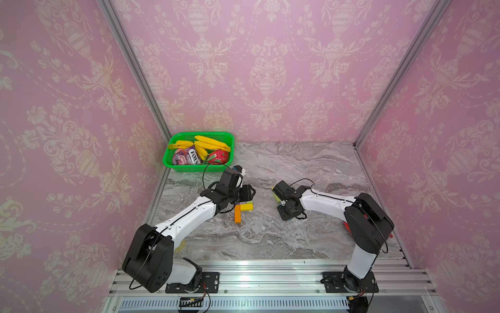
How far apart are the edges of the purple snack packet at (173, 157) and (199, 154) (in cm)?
13.9
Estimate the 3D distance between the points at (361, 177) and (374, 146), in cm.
20.4
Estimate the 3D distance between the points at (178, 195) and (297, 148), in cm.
74.7
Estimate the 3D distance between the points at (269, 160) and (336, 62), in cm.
59.3
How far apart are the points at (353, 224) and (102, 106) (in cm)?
90.8
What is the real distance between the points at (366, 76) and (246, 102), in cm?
59.2
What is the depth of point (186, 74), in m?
0.917
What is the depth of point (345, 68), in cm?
89.2
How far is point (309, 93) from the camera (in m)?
0.990
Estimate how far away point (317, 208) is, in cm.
61.4
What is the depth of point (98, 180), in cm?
69.8
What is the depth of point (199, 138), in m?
1.099
